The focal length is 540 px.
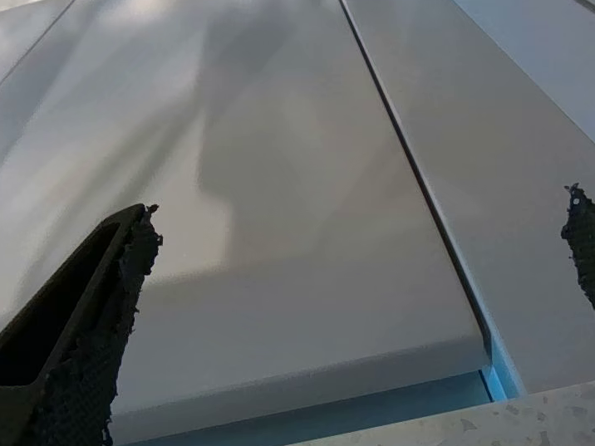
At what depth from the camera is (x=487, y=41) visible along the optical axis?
32.1 centimetres

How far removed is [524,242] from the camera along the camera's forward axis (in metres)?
0.19

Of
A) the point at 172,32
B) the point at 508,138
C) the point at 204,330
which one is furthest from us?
the point at 172,32

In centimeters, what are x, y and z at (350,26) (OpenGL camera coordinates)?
(3.8, 14.1, -38.9)

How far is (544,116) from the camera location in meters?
0.25

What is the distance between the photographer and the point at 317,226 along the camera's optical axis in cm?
22.6

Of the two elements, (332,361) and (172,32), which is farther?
(172,32)

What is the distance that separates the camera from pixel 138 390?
17.9 centimetres

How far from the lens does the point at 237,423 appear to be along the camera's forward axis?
174mm

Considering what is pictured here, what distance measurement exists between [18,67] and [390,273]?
0.44 meters

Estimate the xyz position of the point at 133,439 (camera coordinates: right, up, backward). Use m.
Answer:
(-0.055, -0.073, -0.177)

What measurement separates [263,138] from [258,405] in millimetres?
159

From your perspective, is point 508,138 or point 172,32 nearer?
point 508,138

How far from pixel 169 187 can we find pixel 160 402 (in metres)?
0.13

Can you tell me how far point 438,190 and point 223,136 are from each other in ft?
0.43

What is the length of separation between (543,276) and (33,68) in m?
0.46

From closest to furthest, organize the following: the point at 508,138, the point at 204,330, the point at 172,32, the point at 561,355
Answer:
the point at 561,355
the point at 204,330
the point at 508,138
the point at 172,32

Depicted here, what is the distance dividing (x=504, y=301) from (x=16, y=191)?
0.878 feet

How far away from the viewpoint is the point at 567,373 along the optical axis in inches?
5.84

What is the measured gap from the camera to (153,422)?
6.85 inches

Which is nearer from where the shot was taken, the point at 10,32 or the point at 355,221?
the point at 355,221

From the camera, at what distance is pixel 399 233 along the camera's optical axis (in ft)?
0.69

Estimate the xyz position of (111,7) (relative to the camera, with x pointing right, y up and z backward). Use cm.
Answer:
(-19.8, 22.8, -57.9)
